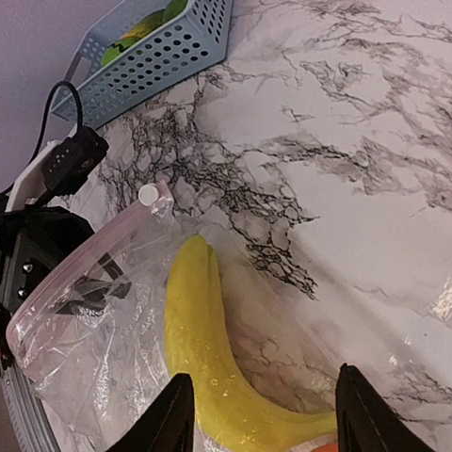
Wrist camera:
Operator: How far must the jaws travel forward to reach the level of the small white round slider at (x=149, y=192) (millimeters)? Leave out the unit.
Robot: 149
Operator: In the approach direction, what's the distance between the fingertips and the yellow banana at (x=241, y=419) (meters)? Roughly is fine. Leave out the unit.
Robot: 0.03
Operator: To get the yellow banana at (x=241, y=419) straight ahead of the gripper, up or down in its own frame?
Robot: down
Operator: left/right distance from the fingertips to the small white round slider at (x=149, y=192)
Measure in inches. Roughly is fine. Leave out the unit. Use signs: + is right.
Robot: -3
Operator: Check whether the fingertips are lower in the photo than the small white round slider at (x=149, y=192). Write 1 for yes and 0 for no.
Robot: 1
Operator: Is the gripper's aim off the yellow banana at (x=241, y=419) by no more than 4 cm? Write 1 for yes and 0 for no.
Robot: 0
